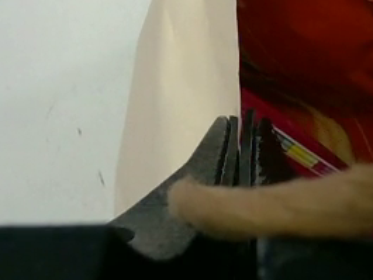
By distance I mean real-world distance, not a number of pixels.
Q: How far does the point at (95, 169) sit from the point at (372, 80)?
A: 341 millimeters
Q: How far off is the point at (95, 169) from whoever took this picture?
A: 505 millimeters
Q: If I'm looking through this camera, how far away is the point at (79, 221)?
A: 503 millimeters
Q: Could you tell me how far apart the point at (336, 56) and the point at (79, 221) really are?
A: 352 millimeters
Q: Please report the distance between the lens and the point at (311, 58).
A: 203 millimeters
Q: Is the camera more than 230 millimeters away from the point at (4, 151)?
A: Yes
